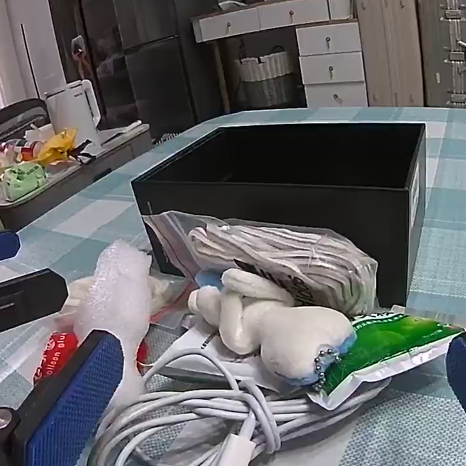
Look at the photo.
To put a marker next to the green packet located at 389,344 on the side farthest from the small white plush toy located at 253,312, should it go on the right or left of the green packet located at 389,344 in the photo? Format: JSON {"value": "right"}
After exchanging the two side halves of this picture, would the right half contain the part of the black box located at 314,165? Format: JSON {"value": "no"}
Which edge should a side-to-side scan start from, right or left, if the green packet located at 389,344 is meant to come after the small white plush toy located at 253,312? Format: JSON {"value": "left"}
